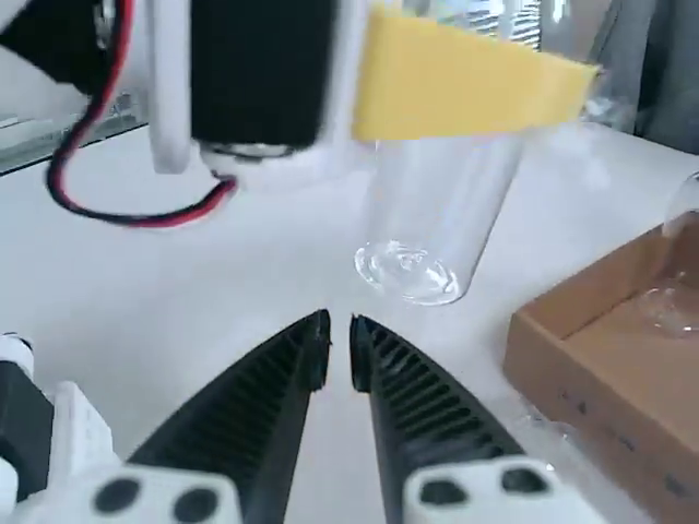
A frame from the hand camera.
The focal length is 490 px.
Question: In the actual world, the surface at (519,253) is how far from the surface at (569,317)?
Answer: Approximately 11.0 cm.

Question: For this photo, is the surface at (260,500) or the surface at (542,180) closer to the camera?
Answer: The surface at (260,500).

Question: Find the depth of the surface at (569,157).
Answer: Approximately 54.5 cm.

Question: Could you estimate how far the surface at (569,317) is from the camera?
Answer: Approximately 30.9 cm.

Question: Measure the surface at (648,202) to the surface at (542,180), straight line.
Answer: Approximately 9.8 cm.

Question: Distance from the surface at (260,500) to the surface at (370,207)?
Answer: Approximately 41.4 cm.

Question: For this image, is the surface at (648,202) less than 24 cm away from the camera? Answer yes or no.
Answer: No.

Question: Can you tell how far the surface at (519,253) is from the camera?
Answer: Approximately 41.1 cm.

